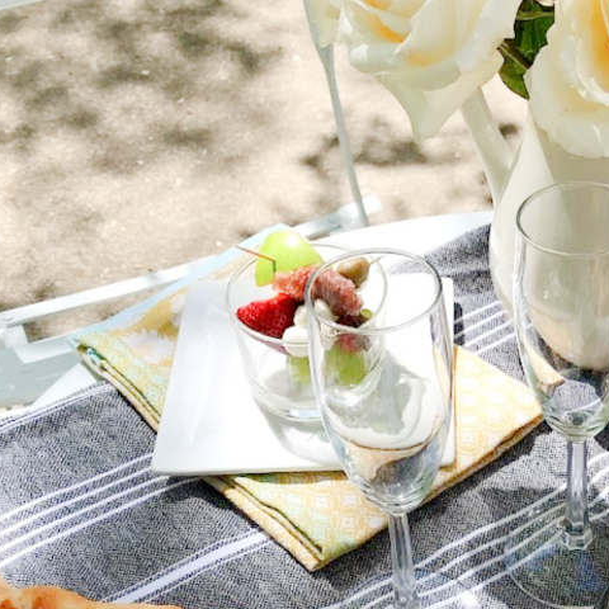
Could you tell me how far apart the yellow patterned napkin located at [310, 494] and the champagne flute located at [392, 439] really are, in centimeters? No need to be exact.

approximately 15 centimeters

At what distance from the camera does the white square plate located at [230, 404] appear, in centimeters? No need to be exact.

approximately 107 centimeters

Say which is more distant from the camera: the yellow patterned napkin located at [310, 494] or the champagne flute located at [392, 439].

the yellow patterned napkin

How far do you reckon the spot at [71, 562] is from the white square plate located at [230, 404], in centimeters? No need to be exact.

approximately 13 centimeters

